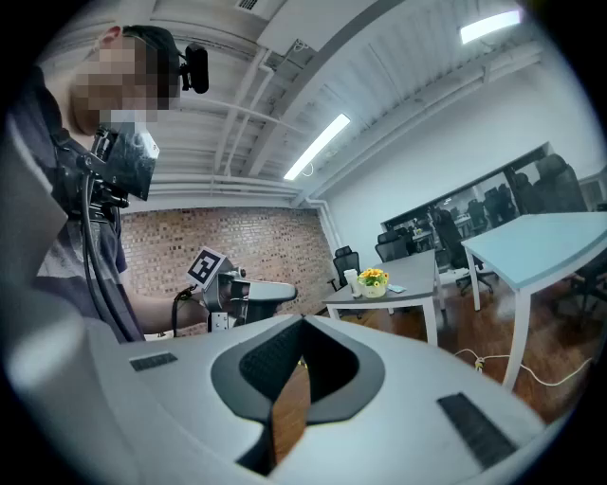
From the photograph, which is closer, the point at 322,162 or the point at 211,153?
the point at 211,153

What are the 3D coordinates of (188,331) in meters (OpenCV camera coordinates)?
(-1.370, 1.094, 1.284)

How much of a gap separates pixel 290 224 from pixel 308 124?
1774 millimetres

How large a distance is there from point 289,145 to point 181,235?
209.1 centimetres

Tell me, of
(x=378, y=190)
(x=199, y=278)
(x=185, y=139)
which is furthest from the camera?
(x=378, y=190)

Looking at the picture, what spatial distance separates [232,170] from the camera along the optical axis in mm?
2144

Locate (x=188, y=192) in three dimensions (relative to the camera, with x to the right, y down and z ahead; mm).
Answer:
(-1573, -666, 1624)

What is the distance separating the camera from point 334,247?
124.54 inches

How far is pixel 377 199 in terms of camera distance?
93.18 inches

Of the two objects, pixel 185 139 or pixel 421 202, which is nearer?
pixel 185 139

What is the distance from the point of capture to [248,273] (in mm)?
2012

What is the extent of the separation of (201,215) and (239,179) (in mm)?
777

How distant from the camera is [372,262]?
2.571 meters

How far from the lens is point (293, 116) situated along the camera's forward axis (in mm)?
1275

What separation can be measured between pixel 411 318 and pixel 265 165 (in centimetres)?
312.0

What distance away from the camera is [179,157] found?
145.1 cm

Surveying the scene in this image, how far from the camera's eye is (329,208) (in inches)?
126.09
